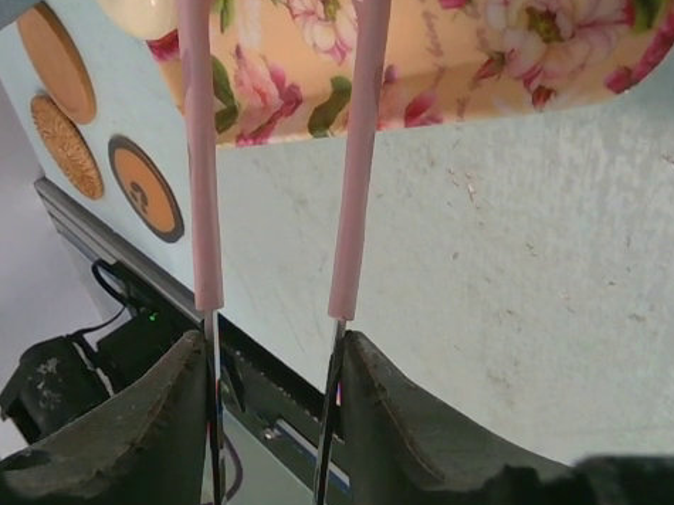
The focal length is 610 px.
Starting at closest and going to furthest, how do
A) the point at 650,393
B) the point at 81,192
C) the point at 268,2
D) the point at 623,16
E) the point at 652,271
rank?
1. the point at 623,16
2. the point at 652,271
3. the point at 650,393
4. the point at 268,2
5. the point at 81,192

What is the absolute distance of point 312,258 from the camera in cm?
29.2

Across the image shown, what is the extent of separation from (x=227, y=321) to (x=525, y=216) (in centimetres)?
30.3

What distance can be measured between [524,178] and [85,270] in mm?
674

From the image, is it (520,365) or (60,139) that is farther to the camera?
(60,139)

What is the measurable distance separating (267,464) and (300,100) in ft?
1.372

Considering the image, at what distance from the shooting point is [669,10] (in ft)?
0.369

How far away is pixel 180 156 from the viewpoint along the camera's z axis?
1.128ft

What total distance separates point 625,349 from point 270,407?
32.5 centimetres

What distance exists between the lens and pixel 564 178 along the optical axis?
16.6 cm

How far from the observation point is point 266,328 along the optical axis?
1.270 ft

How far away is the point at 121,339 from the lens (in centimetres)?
50.9

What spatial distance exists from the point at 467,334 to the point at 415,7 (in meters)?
0.121

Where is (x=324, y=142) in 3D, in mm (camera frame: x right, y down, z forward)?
(-6, -42, 236)

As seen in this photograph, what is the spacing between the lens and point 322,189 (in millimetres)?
254

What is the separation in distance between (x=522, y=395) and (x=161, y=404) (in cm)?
16.9

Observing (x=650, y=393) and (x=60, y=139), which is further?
(x=60, y=139)

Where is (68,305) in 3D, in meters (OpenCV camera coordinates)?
(-0.373, 0.074, 0.815)

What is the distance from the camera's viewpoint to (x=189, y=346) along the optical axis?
12.2 cm

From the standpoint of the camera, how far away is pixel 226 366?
0.470m

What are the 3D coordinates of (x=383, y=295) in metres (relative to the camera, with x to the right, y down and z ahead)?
(0.019, 0.018, 0.263)

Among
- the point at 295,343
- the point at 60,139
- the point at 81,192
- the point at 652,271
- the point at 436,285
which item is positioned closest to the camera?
the point at 652,271

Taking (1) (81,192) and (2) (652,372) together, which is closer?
(2) (652,372)
